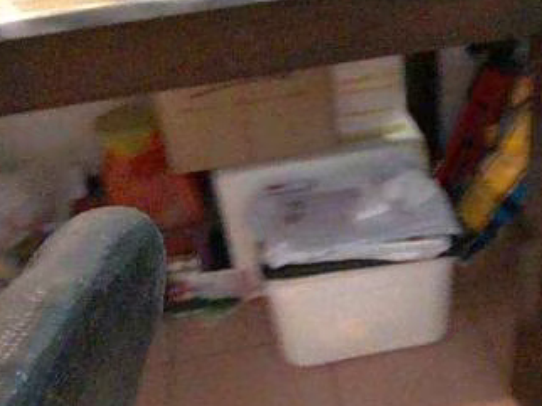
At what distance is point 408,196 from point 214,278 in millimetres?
437

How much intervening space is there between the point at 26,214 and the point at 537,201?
91.2 centimetres

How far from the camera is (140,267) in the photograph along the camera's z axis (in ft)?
0.302

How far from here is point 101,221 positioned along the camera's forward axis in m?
0.094

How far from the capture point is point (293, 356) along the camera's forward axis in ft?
3.876

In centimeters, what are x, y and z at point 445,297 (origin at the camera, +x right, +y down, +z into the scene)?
(29.5, 15.9, 112.7)

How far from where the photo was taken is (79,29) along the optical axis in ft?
2.109

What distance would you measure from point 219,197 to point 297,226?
203 millimetres

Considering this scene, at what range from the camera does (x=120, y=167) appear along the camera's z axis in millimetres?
1270

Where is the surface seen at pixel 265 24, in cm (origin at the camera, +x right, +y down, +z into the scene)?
(-0.4, -17.2, 66.4)

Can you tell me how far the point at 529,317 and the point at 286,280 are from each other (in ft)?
1.207

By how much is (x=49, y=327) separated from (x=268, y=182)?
3.790ft

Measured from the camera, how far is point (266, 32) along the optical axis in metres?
0.669

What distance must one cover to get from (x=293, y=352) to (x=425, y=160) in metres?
0.412

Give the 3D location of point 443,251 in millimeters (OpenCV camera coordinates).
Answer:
(273, 77, 1054)

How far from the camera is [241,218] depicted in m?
1.266

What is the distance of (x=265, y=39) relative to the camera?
673mm

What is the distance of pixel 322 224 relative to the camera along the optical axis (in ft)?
3.590
